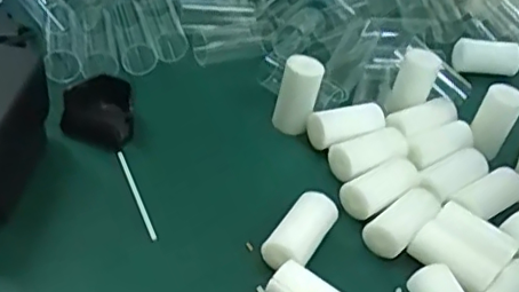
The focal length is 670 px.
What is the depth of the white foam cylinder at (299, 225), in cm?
31.3
